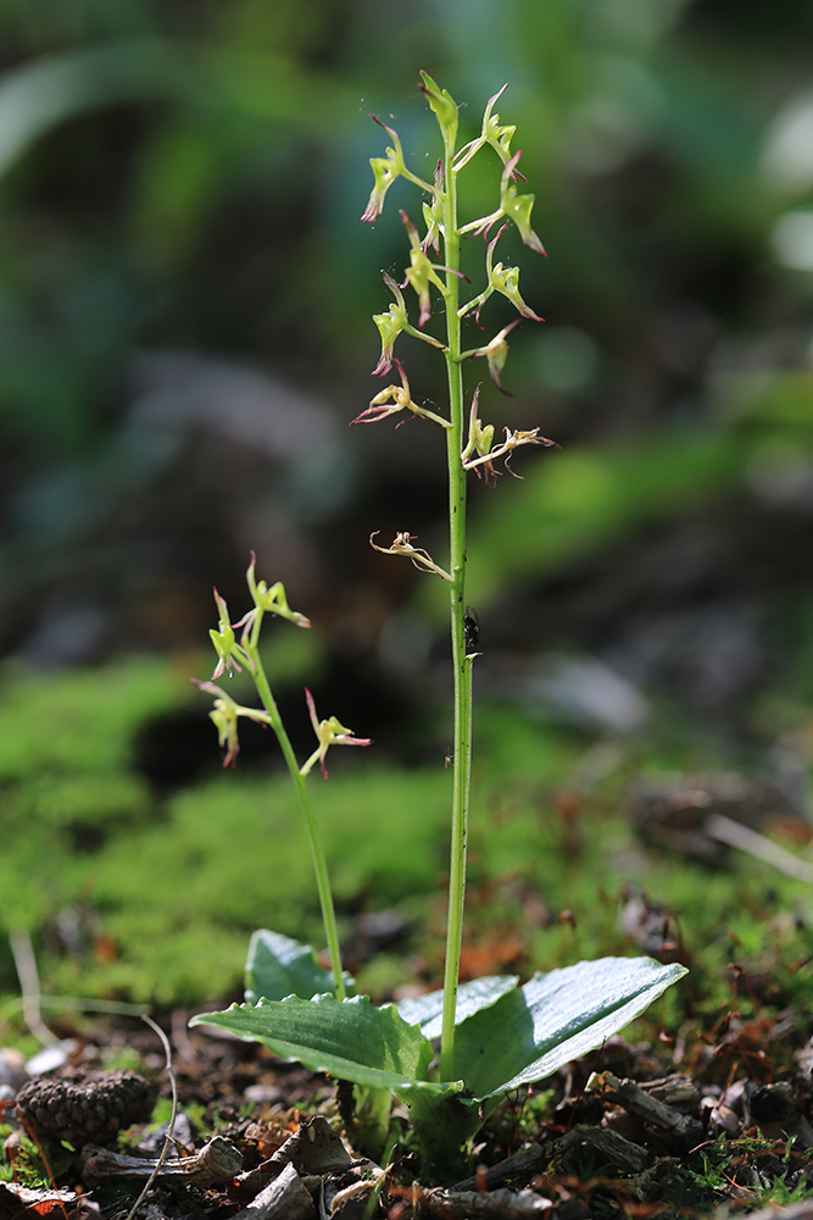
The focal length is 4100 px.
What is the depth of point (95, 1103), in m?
0.638
